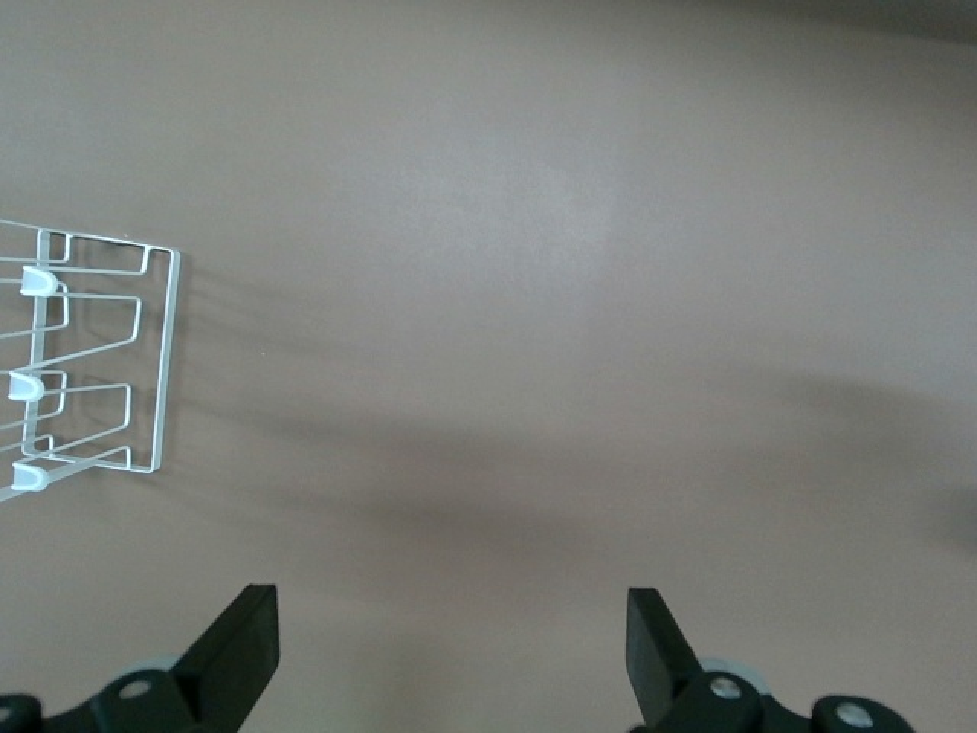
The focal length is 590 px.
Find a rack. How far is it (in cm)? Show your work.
Location: (92, 361)
Opposite edges: (90, 235), (90, 468)
Apparent span = 468 - 235 = 233 px
True span ≈ 23.2 cm
Depth = focal length * true span / apparent span = 590 * 23.2 / 233 = 58.7 cm
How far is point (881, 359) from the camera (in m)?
0.582
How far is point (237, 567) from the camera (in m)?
0.617
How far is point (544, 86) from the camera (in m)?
0.556
